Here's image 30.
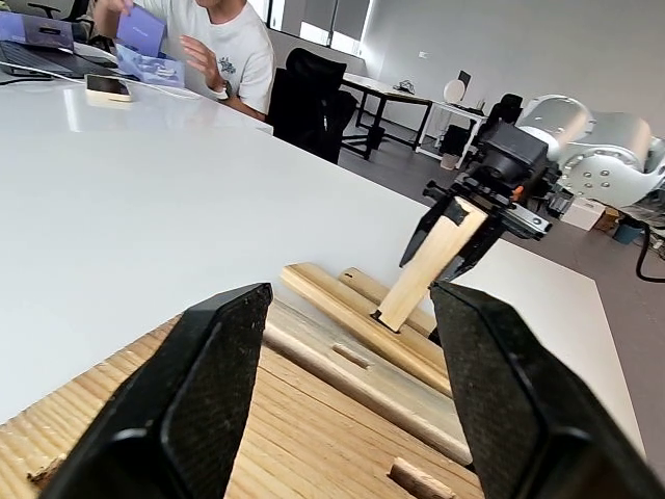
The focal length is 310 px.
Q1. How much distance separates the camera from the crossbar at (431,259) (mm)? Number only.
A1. 240

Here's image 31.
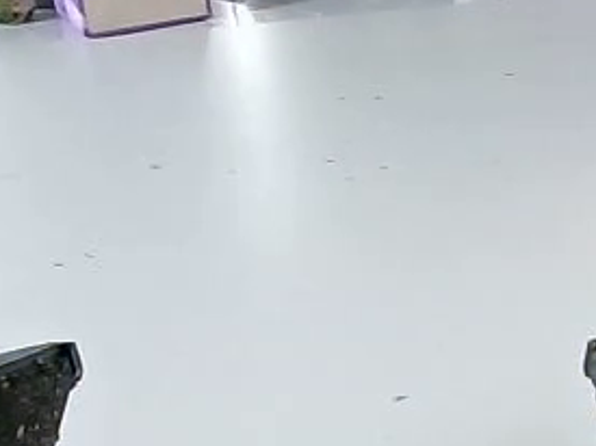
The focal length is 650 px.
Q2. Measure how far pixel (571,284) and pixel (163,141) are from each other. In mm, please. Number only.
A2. 209

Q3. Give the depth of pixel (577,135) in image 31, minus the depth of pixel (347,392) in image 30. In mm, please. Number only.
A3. 78

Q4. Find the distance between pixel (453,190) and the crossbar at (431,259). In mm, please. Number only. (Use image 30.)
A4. 57

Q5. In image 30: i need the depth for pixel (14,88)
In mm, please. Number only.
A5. 577

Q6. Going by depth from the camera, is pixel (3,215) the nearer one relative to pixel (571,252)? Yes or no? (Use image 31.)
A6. No.

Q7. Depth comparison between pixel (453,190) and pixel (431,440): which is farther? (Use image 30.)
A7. pixel (453,190)

